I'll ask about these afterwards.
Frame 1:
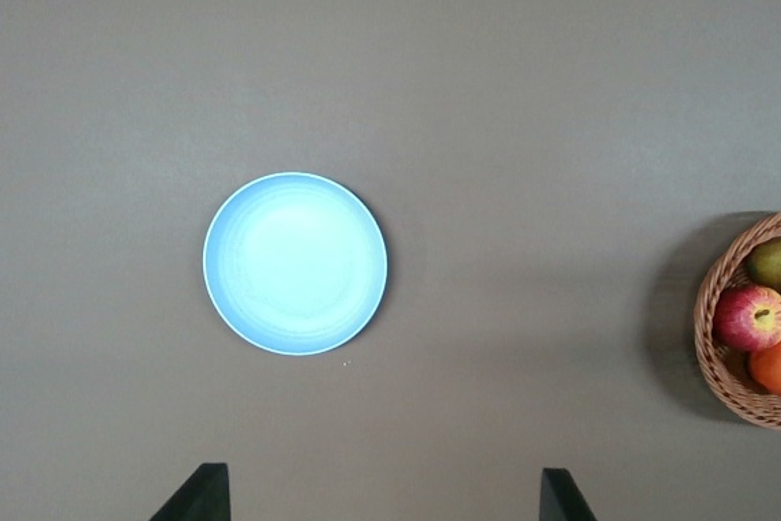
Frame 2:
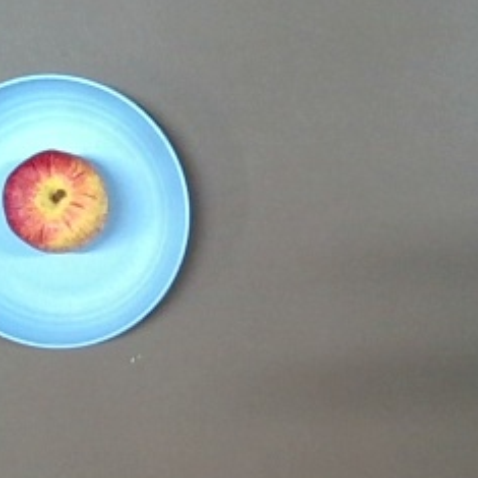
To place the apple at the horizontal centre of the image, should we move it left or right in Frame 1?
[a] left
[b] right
[a]
